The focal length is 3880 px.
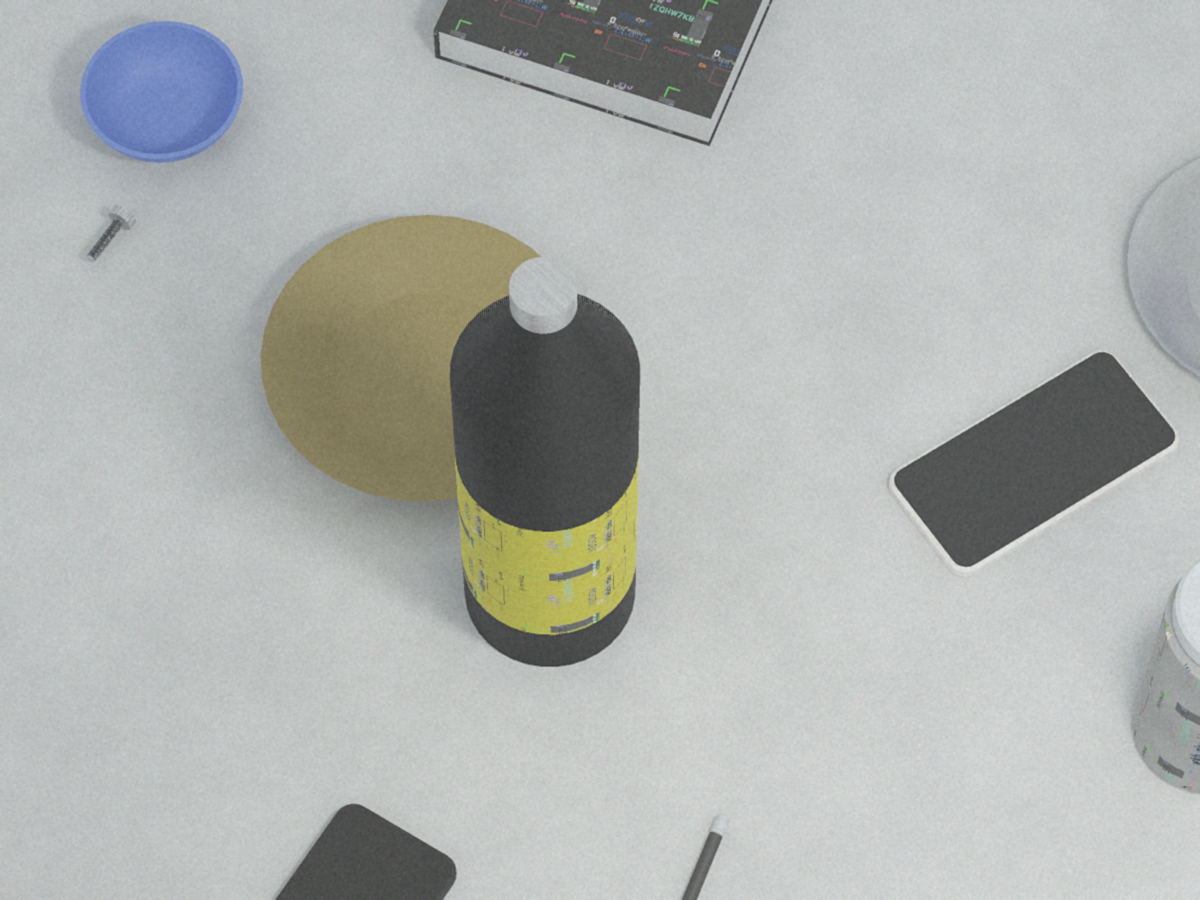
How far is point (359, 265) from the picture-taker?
2.064m

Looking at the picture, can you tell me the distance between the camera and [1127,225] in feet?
6.868

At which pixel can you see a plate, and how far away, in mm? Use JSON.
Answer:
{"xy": [382, 349], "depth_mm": 2053}

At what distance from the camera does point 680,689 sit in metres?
1.967

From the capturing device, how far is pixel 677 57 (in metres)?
2.109

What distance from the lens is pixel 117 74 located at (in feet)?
6.963

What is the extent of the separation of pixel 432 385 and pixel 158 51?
0.255m

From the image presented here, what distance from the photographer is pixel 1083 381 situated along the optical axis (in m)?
2.040

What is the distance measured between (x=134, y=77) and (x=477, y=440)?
0.448m

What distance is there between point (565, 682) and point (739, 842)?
0.403ft

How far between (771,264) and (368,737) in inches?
13.60

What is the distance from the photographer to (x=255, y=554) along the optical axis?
6.567 feet

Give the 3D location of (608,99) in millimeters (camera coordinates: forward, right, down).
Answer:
(2117, 5, -191)

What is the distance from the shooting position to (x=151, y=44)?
2.125m

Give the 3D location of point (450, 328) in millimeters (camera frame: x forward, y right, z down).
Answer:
(2059, -79, -64)

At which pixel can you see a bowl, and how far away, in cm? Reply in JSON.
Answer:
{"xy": [161, 91], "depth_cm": 212.7}

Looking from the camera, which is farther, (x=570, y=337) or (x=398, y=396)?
(x=398, y=396)

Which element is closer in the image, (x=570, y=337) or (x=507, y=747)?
(x=570, y=337)
